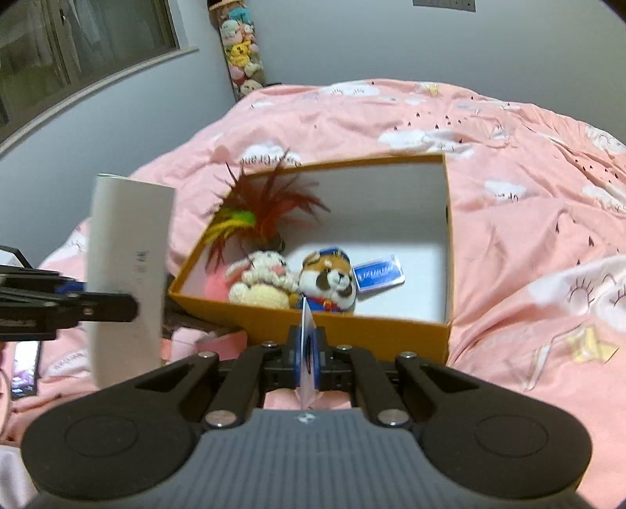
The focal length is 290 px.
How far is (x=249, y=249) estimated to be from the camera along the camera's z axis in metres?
0.42

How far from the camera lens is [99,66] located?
3.586 feet

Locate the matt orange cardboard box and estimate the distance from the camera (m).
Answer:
[352, 333], 0.241 m

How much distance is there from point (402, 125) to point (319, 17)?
1666 millimetres

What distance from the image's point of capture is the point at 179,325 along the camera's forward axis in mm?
343

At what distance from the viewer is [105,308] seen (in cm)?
15.1

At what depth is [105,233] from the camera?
15.6cm

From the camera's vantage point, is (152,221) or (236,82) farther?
(236,82)

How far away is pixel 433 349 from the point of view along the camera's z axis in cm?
22.3

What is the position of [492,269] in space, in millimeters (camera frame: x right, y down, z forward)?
(226, 7, 308)

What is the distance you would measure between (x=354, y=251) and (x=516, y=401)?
0.37 meters

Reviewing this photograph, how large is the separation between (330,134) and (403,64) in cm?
162.5

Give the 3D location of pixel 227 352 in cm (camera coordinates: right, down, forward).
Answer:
(-8.6, 9.5, 29.8)

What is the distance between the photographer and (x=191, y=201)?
53.4 cm

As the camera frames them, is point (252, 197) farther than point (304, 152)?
No

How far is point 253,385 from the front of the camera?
74mm

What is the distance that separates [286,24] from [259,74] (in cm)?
48.4

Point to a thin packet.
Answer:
(307, 325)

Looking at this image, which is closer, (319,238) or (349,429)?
(349,429)
